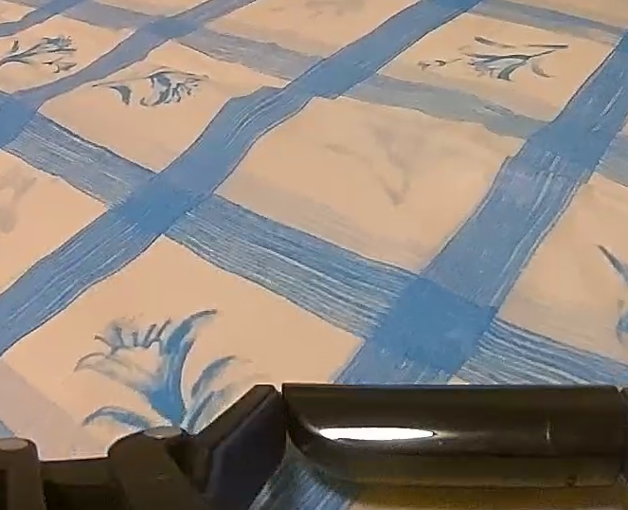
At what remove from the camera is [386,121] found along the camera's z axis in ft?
0.909

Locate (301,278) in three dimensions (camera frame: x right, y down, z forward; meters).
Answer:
(-0.004, 0.007, 0.216)

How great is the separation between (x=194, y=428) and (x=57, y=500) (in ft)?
0.283

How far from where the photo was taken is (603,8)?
0.348 metres

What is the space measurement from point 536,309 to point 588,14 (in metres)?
0.222

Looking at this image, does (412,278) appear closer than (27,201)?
Yes

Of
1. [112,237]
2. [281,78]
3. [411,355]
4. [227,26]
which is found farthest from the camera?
[227,26]

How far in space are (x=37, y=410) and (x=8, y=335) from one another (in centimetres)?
3.5

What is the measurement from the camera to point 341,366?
0.189 meters

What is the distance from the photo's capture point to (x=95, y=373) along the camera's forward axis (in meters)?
0.196

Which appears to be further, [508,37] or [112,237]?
[508,37]

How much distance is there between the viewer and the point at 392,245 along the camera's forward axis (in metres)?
0.222

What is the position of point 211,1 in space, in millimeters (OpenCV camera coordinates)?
(-65, -148, 398)

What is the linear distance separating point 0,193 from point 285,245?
12.9 cm

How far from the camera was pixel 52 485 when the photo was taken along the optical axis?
0.093 metres

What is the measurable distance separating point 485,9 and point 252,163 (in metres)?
0.174

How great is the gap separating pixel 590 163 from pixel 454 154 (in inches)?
2.00

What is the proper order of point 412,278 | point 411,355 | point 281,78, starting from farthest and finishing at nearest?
point 281,78
point 412,278
point 411,355

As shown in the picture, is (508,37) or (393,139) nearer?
(393,139)

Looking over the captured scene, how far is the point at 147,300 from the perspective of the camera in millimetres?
216

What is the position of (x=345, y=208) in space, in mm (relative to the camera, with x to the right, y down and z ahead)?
(10, -16, 239)

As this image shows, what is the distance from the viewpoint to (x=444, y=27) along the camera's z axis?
1.123 feet

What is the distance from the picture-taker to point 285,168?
260mm
